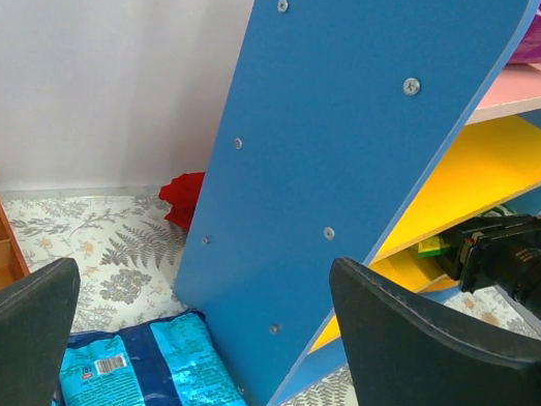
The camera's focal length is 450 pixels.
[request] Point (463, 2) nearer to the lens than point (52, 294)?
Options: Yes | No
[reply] No
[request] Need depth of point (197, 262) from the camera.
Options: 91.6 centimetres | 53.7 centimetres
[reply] 53.7 centimetres
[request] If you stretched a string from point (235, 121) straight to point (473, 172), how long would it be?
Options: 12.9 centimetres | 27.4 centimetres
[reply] 27.4 centimetres
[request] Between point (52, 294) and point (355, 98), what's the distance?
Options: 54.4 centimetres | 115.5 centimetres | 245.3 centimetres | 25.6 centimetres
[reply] 25.6 centimetres
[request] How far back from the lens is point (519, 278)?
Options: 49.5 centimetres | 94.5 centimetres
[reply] 49.5 centimetres
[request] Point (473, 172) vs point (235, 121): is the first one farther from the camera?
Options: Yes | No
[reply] Yes
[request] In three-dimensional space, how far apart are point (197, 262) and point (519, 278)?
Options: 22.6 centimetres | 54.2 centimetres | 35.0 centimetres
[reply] 35.0 centimetres
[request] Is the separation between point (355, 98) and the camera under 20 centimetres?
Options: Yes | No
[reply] No
